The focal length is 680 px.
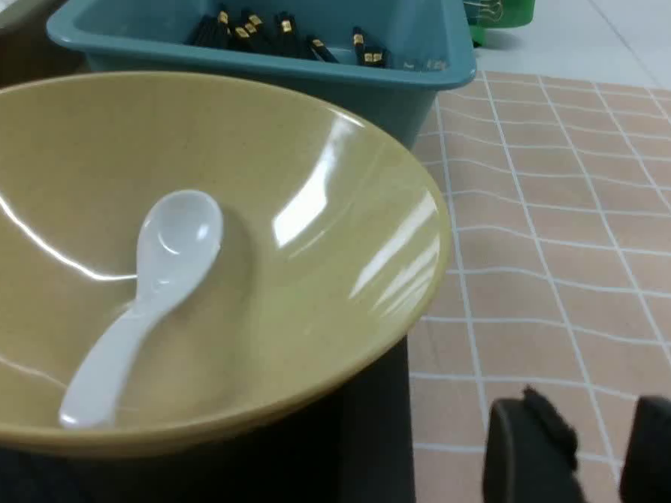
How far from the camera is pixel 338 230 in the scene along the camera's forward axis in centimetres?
29.9

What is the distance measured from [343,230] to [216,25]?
13.25 inches

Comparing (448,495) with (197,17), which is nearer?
(448,495)

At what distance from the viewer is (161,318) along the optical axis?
0.960 feet

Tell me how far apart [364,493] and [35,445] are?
0.378ft

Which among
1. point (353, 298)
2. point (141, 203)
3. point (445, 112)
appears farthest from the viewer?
point (445, 112)

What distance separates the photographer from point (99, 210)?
0.322 meters

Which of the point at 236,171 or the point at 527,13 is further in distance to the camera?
the point at 527,13

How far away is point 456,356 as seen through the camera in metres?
0.327

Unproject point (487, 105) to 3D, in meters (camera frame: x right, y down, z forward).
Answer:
(0.123, -0.118, 0.556)

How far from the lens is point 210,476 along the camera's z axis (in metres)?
0.259

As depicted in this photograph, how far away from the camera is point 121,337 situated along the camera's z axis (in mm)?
280

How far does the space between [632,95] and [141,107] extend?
17.63 inches

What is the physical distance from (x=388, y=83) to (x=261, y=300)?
0.133 m

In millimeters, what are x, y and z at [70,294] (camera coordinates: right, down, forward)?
(-117, 19, 300)

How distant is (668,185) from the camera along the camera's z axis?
0.476 meters

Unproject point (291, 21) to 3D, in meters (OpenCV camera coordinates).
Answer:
(-0.038, -0.196, 0.587)

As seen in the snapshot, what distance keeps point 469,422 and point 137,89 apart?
0.711ft

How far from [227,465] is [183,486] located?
0.018 meters

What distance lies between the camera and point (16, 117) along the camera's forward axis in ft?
0.989

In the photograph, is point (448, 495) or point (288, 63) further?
point (288, 63)

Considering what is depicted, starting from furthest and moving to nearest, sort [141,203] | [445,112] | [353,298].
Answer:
[445,112] → [141,203] → [353,298]

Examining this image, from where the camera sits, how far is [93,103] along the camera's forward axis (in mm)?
320
